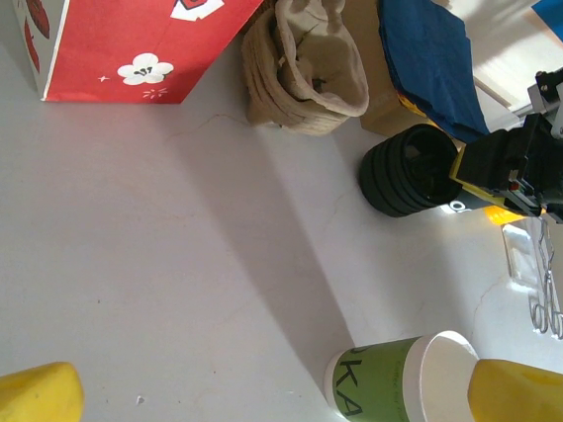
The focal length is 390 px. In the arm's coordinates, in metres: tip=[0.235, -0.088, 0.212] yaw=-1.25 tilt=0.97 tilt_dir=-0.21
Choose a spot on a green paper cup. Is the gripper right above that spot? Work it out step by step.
Green paper cup: pixel (402, 387)
Where the gripper would land: (90, 378)
Offset right in the picture: about 0.187 m
Offset up in the picture: about -0.008 m
Picture right, in the arm's axes = (cos(yaw), sin(yaw)) = (cos(-1.25), sin(-1.25)) = (0.315, -0.949)
Picture up, in the arm's axes = (-sin(yaw), cos(yaw)) = (0.949, 0.315)
Move = offset right * picture right + offset up * picture up = 0.187 * (0.315, -0.949) + (-0.008) * (0.949, 0.315) = (0.051, -0.180) m
Target = tip + move = (0.235, -0.088) + (0.051, -0.180) = (0.286, -0.268) m
Length of the move = sqrt(0.051^2 + (-0.180)^2) = 0.187 m
Lined up (within 0.02 m)? 0.187 >= 0.02, so no
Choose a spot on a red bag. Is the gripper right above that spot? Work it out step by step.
Red bag: pixel (94, 49)
Where the gripper would land: (90, 378)
Offset right in the picture: about -0.039 m
Offset up in the picture: about 0.185 m
Picture right, in the arm's axes = (cos(yaw), sin(yaw)) = (cos(-1.25), sin(-1.25)) = (0.315, -0.949)
Picture up, in the arm's axes = (-sin(yaw), cos(yaw)) = (0.949, 0.315)
Move = offset right * picture right + offset up * picture up = -0.039 * (0.315, -0.949) + 0.185 * (0.949, 0.315) = (0.163, 0.095) m
Target = tip + move = (0.235, -0.088) + (0.163, 0.095) = (0.398, 0.007) m
Length of the move = sqrt(0.163^2 + 0.095^2) = 0.189 m
Lined up (within 0.02 m)? 0.189 >= 0.02, so no
